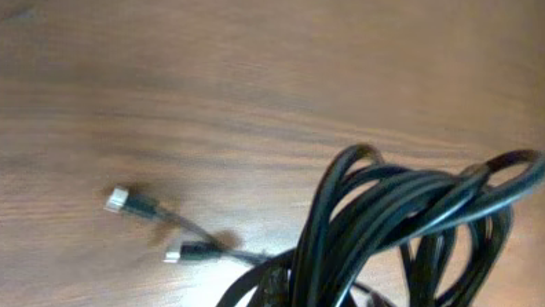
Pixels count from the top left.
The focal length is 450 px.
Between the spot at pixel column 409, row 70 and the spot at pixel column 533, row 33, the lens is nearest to the spot at pixel column 409, row 70.
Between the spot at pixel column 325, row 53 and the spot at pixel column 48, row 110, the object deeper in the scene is the spot at pixel column 325, row 53.
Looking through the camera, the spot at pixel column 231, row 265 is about 0.280 m away.
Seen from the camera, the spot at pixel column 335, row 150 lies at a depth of 0.330 m.
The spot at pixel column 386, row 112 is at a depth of 0.366 m.
